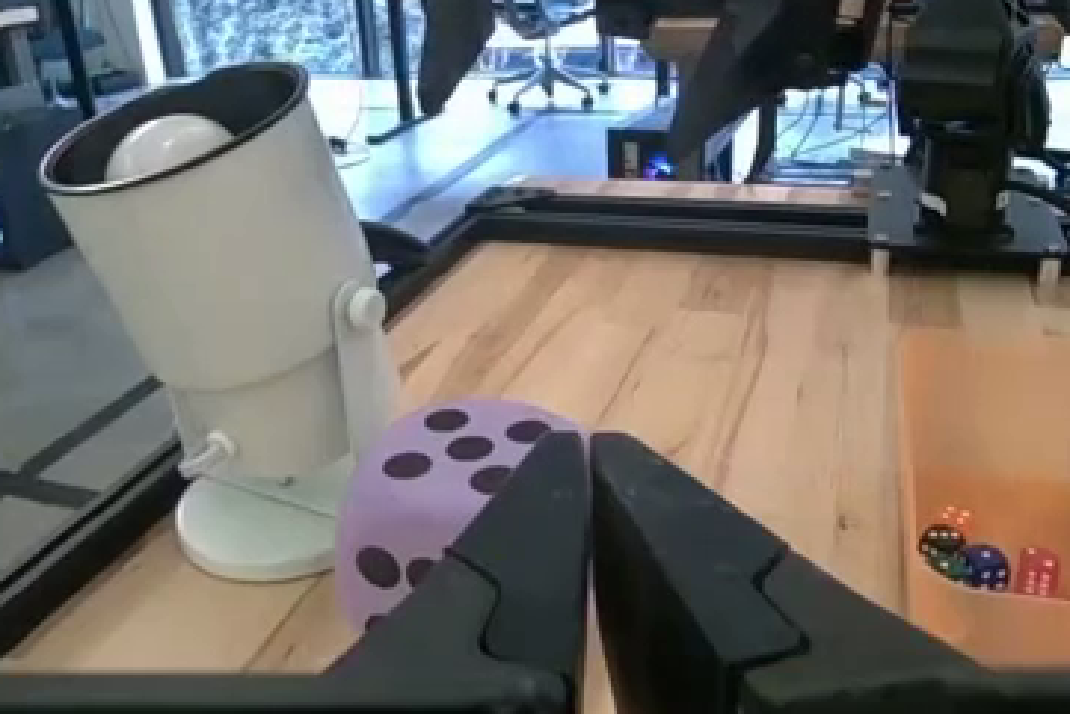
If you read the image row by row starting at the bottom edge, which of the white lamp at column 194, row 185 or the purple die at column 446, row 454 comes up first?
the purple die

To guide a person at the camera from the white lamp to the purple die at column 446, row 454, do I say go left or right?
right

Seen through the back of a slide of this image, which side holds the white lamp, left or right?
right

